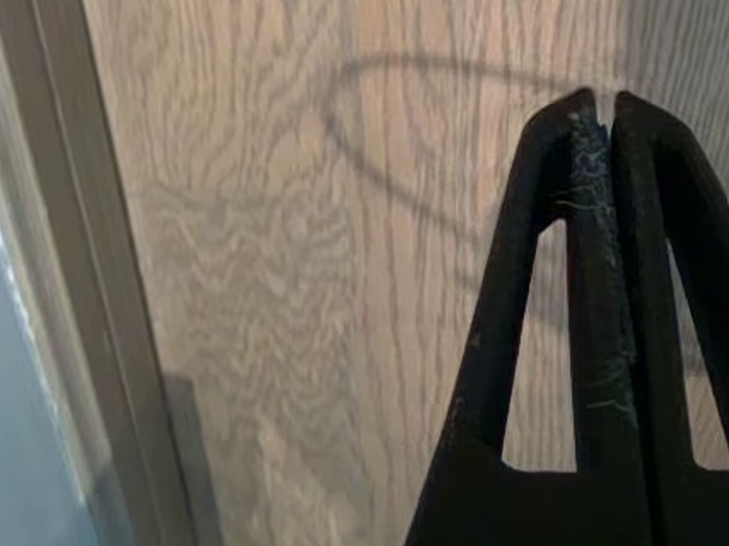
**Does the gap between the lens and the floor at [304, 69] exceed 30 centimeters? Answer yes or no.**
yes

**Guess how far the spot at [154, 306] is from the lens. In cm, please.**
62.9 centimeters

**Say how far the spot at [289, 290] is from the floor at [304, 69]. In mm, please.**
140 millimeters

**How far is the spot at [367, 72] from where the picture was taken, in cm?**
48.8 centimeters

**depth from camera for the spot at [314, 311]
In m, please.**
0.599 meters

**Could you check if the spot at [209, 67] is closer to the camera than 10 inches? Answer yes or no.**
no

